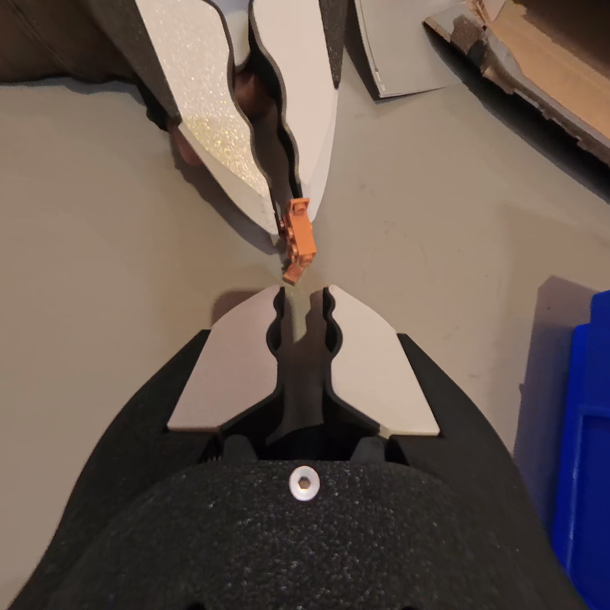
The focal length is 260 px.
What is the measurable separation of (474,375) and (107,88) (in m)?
0.32

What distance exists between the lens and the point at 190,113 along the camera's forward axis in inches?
3.85

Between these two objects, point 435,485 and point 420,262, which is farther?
point 420,262

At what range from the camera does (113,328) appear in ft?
0.49

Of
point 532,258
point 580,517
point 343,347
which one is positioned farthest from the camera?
point 532,258

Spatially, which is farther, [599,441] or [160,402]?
[599,441]

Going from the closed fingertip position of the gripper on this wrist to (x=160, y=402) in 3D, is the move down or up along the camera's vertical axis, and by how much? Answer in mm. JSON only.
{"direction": "down", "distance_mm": 35}

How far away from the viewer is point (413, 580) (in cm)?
3.9

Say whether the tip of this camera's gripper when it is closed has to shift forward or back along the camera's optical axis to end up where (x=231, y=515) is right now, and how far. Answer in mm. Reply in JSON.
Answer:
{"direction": "back", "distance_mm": 99}

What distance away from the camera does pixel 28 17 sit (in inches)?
6.07

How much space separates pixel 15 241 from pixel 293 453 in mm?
211

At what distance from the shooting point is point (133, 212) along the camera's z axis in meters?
0.17

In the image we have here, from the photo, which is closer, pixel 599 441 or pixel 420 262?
pixel 599 441

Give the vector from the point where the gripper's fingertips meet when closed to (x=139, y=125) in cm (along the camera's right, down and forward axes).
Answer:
(-11.9, -12.0, 4.0)

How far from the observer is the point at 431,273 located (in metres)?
0.17

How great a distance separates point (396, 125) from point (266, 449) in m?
0.24

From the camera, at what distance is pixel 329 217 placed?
175 mm

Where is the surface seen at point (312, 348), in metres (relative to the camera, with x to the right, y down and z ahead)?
(0.004, 0.026, 0.153)

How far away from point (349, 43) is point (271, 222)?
0.21 m

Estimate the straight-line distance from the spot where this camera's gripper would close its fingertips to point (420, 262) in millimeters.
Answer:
84

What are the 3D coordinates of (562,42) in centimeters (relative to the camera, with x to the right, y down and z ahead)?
(22.2, -22.7, 22.1)

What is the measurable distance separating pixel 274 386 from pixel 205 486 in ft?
0.10

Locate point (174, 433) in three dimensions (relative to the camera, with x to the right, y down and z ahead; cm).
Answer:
(-3.1, 3.1, 6.2)

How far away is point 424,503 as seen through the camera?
0.05 m

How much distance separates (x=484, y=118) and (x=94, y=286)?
305 millimetres

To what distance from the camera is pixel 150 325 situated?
15.1 centimetres

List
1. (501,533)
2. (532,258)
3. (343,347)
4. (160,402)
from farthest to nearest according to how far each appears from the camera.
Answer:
(532,258) → (343,347) → (160,402) → (501,533)
